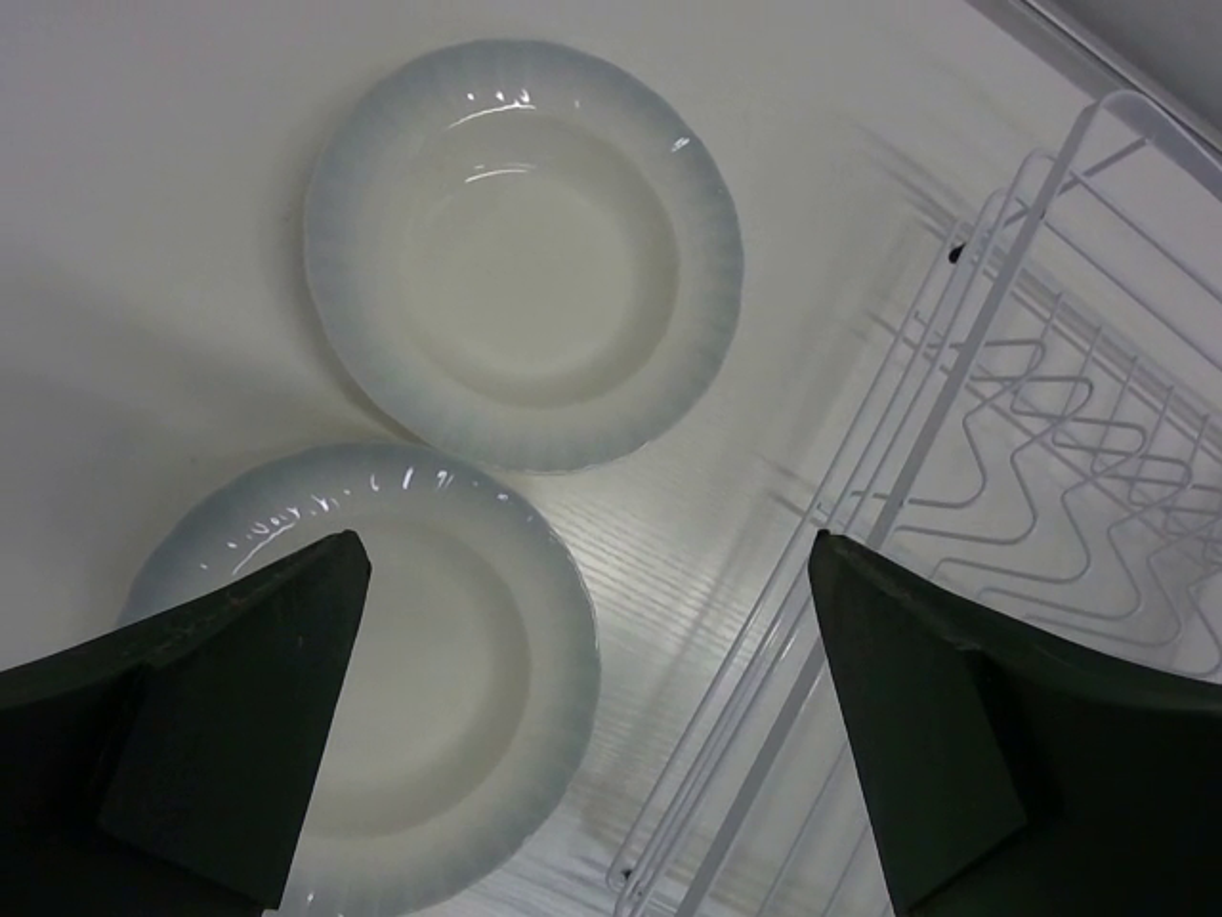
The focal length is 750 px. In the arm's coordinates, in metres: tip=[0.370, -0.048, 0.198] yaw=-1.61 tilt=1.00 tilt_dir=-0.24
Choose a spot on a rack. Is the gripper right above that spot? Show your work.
Rack: pixel (1028, 453)
Spot straight below the gripper: (480, 544)
Error right in the picture ≈ 0.301 m
Error up in the picture ≈ 0.044 m
Picture right, in the arm's axes = (cos(yaw), sin(yaw)) = (cos(-1.61), sin(-1.61)) = (-0.039, -0.999)
Picture up, in the arm's axes = (-sin(yaw), cos(yaw)) = (0.999, -0.039)
Move = error right × picture right + error up × picture up = 0.301 × (-0.039, -0.999) + 0.044 × (0.999, -0.039) = (0.032, -0.302) m
New position = tip + move = (0.370, -0.048) + (0.032, -0.302) = (0.402, -0.350) m
Length of the move = √(0.032² + (-0.302)²) = 0.304 m
Lined up (within 0.02 m)? 0.304 ≥ 0.02, so no
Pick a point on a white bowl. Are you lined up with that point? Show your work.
White bowl: pixel (524, 247)
Spot straight below the gripper: (480, 544)
Error right in the picture ≈ 0.020 m
Error up in the picture ≈ 0.131 m
Picture right, in the arm's axes = (cos(yaw), sin(yaw)) = (cos(-1.61), sin(-1.61)) = (-0.039, -0.999)
Picture up, in the arm's axes = (-sin(yaw), cos(yaw)) = (0.999, -0.039)
Move = error right × picture right + error up × picture up = 0.020 × (-0.039, -0.999) + 0.131 × (0.999, -0.039) = (0.130, -0.025) m
New position = tip + move = (0.370, -0.048) + (0.130, -0.025) = (0.500, -0.073) m
Length of the move = √(0.130² + (-0.025)²) = 0.132 m
Lined up (within 0.02 m)? 0.132 ≥ 0.02, so no
